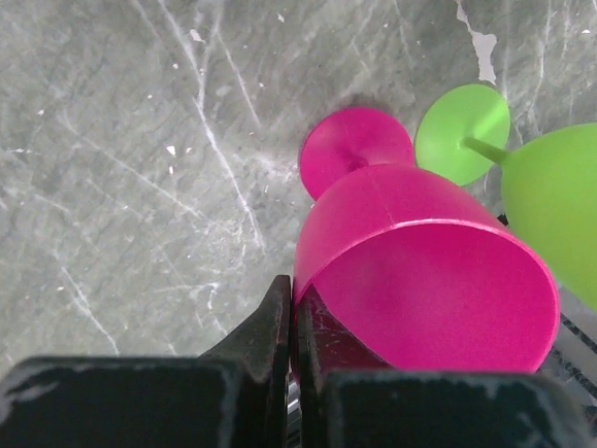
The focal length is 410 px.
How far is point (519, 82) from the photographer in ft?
0.92

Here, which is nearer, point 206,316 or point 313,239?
point 313,239

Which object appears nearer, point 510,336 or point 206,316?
point 510,336

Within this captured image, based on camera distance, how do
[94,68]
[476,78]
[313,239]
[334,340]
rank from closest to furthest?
1. [334,340]
2. [313,239]
3. [94,68]
4. [476,78]

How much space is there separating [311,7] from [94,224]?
188 millimetres

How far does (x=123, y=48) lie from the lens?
8.64 inches

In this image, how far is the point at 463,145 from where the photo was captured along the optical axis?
290 millimetres

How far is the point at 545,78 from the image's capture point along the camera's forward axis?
285 millimetres

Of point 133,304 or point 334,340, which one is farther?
point 133,304

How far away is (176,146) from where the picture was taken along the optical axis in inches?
9.81

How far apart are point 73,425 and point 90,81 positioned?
9.31 inches

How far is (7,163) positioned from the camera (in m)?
0.23

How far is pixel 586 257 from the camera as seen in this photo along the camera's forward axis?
0.15 meters

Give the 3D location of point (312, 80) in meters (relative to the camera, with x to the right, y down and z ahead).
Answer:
(0.009, -0.088, 0.250)

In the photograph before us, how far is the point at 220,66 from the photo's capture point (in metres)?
0.23

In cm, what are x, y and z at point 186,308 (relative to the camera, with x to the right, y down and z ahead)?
(-8.5, 6.4, 30.5)

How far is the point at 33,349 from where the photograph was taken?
291 millimetres

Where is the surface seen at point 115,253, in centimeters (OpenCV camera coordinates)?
(-12.4, 2.0, 27.2)

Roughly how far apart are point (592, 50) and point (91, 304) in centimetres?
39.7

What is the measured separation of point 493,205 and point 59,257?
0.33m

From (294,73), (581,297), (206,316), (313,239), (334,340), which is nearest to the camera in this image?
(334,340)

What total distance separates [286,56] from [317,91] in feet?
0.09
